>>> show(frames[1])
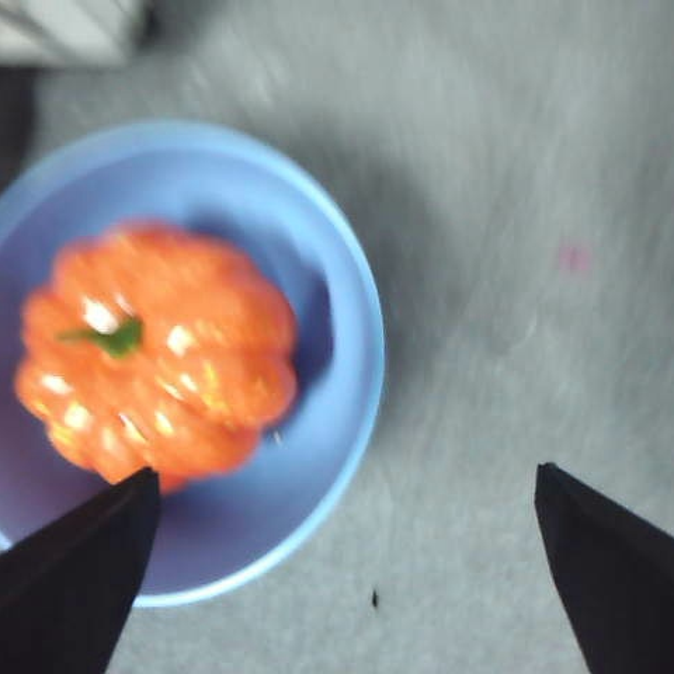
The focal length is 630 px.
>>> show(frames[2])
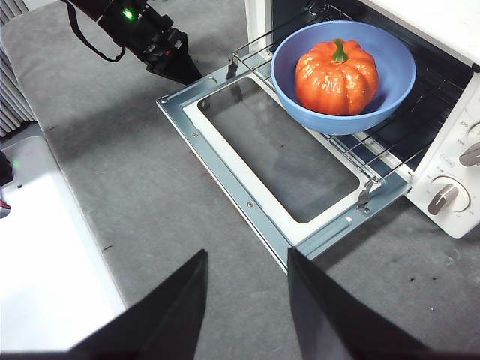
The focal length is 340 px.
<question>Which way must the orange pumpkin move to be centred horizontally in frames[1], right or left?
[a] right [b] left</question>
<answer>[a]</answer>
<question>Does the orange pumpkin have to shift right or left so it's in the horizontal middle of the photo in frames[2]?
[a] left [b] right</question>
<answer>[a]</answer>
